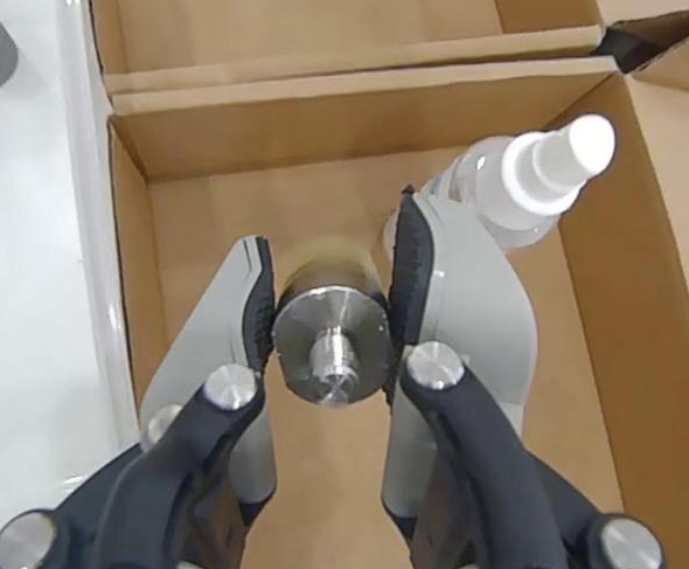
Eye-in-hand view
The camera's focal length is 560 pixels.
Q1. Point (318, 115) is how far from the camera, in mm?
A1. 225 millimeters.

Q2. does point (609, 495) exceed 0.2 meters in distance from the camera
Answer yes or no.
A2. Yes.

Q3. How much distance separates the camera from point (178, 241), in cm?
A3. 25.7 centimeters.

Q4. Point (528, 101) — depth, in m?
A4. 0.247 meters.

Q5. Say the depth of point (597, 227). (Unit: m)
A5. 0.267 meters.

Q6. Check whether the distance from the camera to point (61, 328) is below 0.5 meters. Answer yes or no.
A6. Yes.

